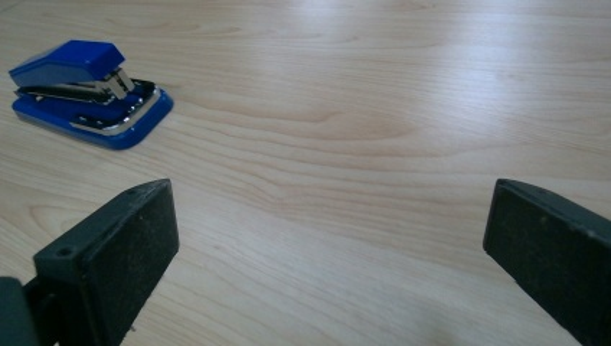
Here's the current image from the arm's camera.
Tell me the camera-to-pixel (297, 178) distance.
17.7 cm.
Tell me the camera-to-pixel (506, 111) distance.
18.7 cm.
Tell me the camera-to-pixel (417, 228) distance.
14.8 cm.
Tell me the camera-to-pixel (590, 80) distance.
19.5 cm.
